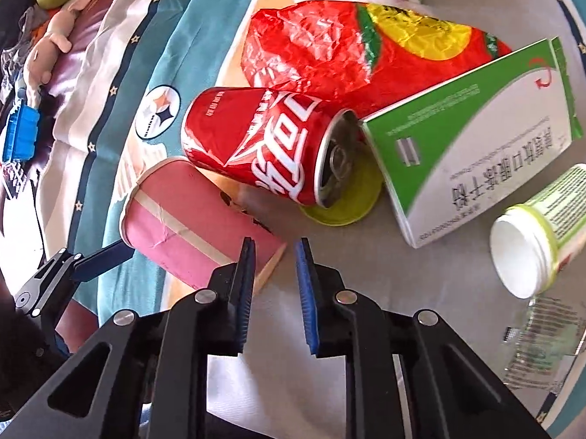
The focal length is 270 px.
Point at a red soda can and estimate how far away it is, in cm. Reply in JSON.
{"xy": [287, 144], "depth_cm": 12.0}
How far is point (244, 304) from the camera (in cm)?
8.0
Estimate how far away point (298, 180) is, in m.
0.12
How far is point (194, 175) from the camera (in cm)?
15.0
